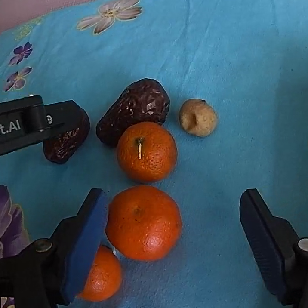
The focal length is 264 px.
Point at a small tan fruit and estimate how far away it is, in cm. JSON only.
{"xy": [198, 117], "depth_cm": 15.8}
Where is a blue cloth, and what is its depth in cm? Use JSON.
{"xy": [259, 54], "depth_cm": 19.9}
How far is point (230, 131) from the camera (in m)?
0.165
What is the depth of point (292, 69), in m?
0.182
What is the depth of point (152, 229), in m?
0.114
